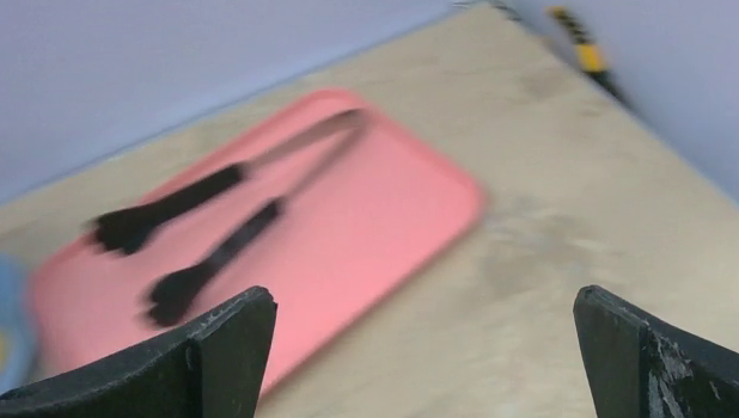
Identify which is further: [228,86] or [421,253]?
[228,86]

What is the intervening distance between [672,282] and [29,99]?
1.788 ft

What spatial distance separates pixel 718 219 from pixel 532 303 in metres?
0.147

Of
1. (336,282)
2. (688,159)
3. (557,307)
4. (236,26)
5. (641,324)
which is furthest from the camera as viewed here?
(236,26)

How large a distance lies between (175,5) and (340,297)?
30.9cm

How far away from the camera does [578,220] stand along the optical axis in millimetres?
358

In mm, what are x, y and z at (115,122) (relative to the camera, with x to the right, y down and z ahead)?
(-243, -82, 537)

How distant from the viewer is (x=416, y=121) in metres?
0.458

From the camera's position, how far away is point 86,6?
18.26 inches

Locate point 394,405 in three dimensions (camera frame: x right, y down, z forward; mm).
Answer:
(15, 118, 304)

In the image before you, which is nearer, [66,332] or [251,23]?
[66,332]

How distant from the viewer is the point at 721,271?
311 millimetres

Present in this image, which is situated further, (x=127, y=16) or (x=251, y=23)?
(x=251, y=23)

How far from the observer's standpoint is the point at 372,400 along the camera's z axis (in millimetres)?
309

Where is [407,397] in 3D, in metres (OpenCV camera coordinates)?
(0.023, 0.113, 0.305)

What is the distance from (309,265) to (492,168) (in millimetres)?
160

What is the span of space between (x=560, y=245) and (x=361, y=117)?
214 millimetres

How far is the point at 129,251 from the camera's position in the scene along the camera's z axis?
425 millimetres

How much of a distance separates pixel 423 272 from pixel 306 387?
0.108 m

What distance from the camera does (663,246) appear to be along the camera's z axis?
1.085 ft

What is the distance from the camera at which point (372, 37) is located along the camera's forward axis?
57.2 centimetres

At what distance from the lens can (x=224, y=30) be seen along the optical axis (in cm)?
51.6

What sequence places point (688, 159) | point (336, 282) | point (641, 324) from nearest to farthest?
point (641, 324) → point (336, 282) → point (688, 159)
